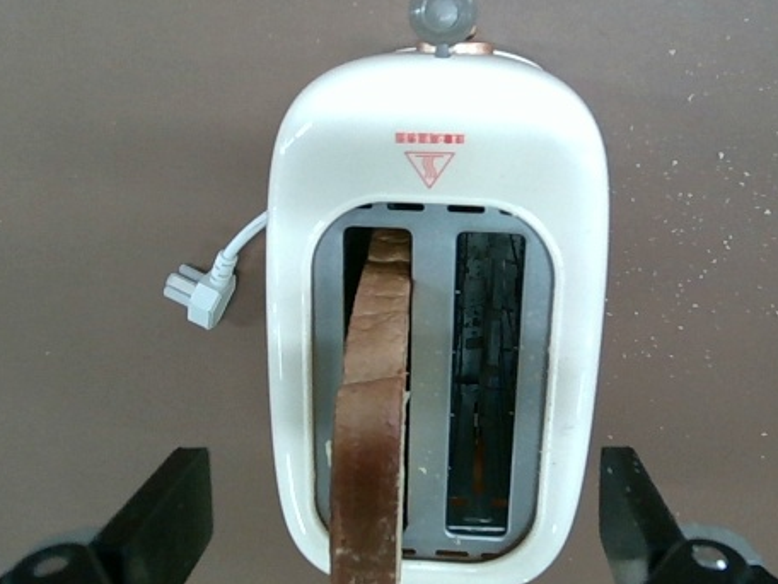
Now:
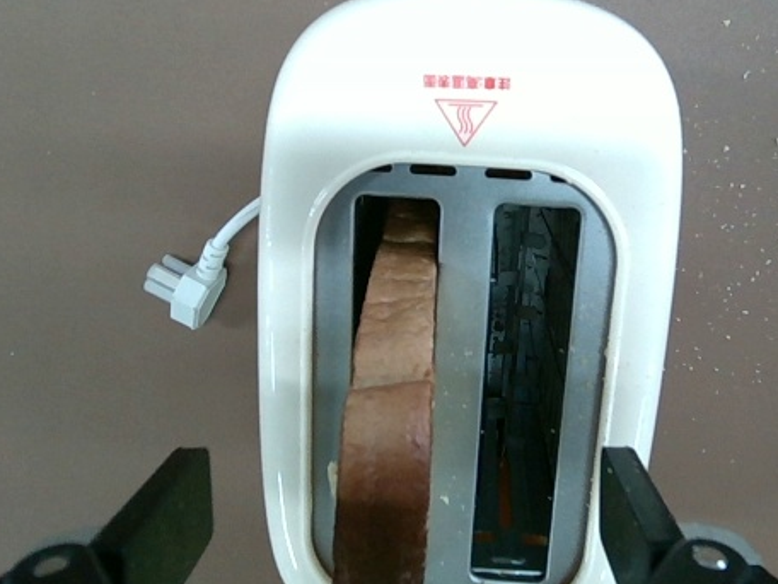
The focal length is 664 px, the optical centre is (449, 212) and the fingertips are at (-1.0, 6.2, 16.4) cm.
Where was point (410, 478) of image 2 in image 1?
[385, 450]
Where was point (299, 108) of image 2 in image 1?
[298, 157]
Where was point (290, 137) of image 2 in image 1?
[291, 181]
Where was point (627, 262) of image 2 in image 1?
[562, 278]
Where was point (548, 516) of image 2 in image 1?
[508, 482]
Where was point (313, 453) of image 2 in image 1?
[315, 433]
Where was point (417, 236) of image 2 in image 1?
[395, 256]
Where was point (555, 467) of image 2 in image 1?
[512, 442]
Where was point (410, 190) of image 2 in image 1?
[387, 222]
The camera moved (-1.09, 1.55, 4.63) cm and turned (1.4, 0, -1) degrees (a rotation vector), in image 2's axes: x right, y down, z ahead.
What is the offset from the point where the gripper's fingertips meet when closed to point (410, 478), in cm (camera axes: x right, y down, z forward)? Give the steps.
Same point in image 1: (385, 450)
Lens distortion: small
With the camera's turn undone = (385, 450) rotated by (-1.4, 0, 1) degrees = (380, 467)
Parallax in x = 380 − 410 = -30 px
Pixels from centre = 380 − 449 = -69 px
Depth = (focal length × move right − pixels from centre × move ahead) / parallax = (664 × (-1.09) − (-69) × 4.63) / (-30) = (-723.76 − (-319.47)) / (-30) = -404.29 / (-30) = 13.5 cm
Right of the camera = (x − centre x) × depth / focal length = (410 − 449) × 13.5 / 664 = -0.8 cm
Down from the camera = (y − centre y) × depth / focal length = (478 − 212) × 13.5 / 664 = 5.4 cm
Offset = (right, down, depth) − fingertips = (-0.8, 5.4, 13.5) − (-1.0, 6.2, 16.4) = (0.2, -0.8, -2.9) cm
Between the fingers? maybe
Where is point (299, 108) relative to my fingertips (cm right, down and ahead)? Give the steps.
Same point in image 1: (298, 157)
Lens distortion: small
With the camera's turn undone = (298, 157) rotated by (-1.4, 0, 1) degrees = (299, 171)
Parallax in y = 171 − 108 = 63 px
Pixels from centre = 171 − 212 = -41 px
Depth = (focal length × move down − pixels from centre × move ahead) / parallax = (664 × 1.55 − (-41) × 4.63) / 63 = (1029.2 − (-189.83)) / 63 = 1219.03 / 63 = 19.3 cm
Right of the camera = (x − centre x) × depth / focal length = (299 − 449) × 19.3 / 664 = -4.4 cm
Down from the camera = (y − centre y) × depth / focal length = (108 − 212) × 19.3 / 664 = -3.0 cm
Offset = (right, down, depth) − fingertips = (-4.4, -3.0, 19.3) − (-1.0, 6.2, 16.4) = (-3.4, -9.2, 2.9) cm
Between the fingers? no
